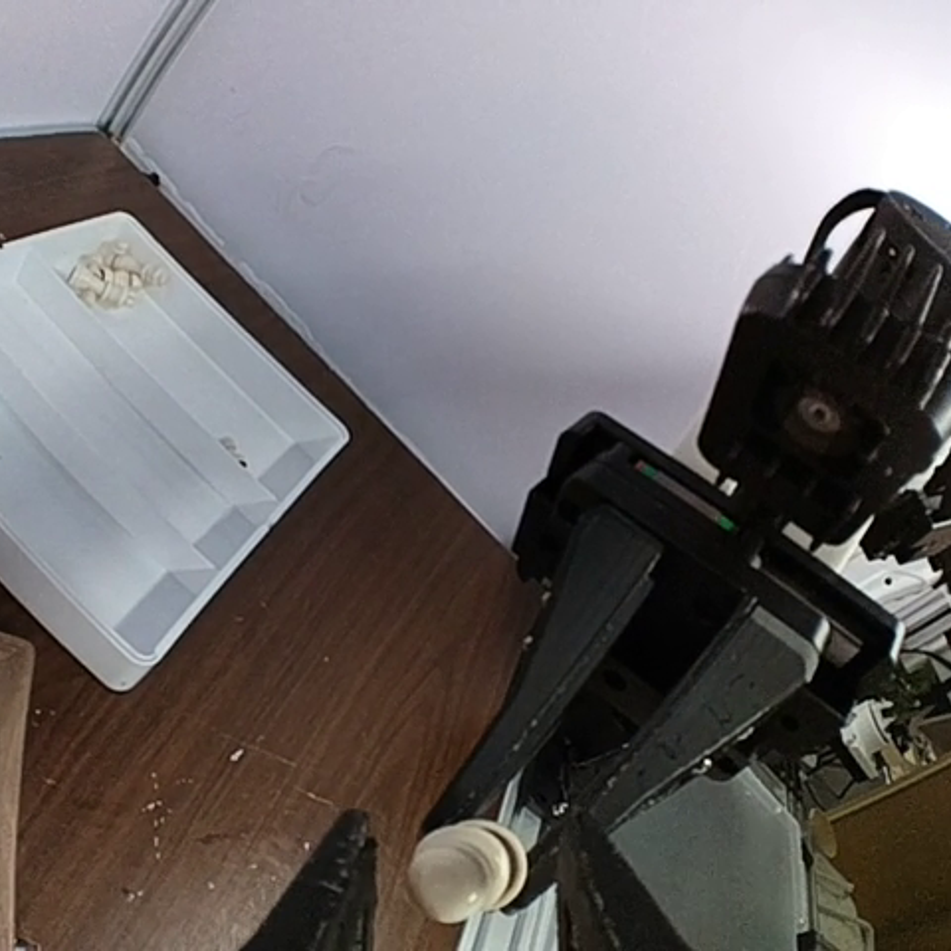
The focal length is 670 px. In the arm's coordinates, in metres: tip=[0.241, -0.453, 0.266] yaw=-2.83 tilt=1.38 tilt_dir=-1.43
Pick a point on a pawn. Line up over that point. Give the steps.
Pawn: at (468, 870)
Where the gripper would land: (84, 948)
Offset right in the picture ≈ 0.009 m
Offset up in the picture ≈ -0.001 m
Picture right, in the arm's axes = (cos(yaw), sin(yaw)) = (cos(-2.83), sin(-2.83)) = (-0.952, -0.307)
Picture up, in the arm's axes = (-sin(yaw), cos(yaw)) = (0.307, -0.952)
Move = offset right * picture right + offset up * picture up = 0.009 * (-0.952, -0.307) + (-0.001) * (0.307, -0.952) = (-0.009, -0.002) m
Goal = tip + move = (0.241, -0.453) + (-0.009, -0.002) = (0.232, -0.455) m
Length of the move = sqrt((-0.009)^2 + (-0.002)^2) = 0.009 m
Already lined up (within 0.02 m)? 0.009 < 0.02, so yes
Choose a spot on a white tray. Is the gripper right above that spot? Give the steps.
White tray: at (58, 424)
Where the gripper would land: (84, 948)
Offset right in the picture ≈ -0.130 m
Offset up in the picture ≈ 0.265 m
Picture right, in the arm's axes = (cos(yaw), sin(yaw)) = (cos(-2.83), sin(-2.83)) = (-0.952, -0.307)
Picture up, in the arm's axes = (-sin(yaw), cos(yaw)) = (0.307, -0.952)
Move = offset right * picture right + offset up * picture up = -0.130 * (-0.952, -0.307) + 0.265 * (0.307, -0.952) = (0.205, -0.212) m
Goal = tip + move = (0.241, -0.453) + (0.205, -0.212) = (0.446, -0.665) m
Length of the move = sqrt(0.205^2 + (-0.212)^2) = 0.295 m
Lined up (within 0.02 m)? 0.295 >= 0.02, so no
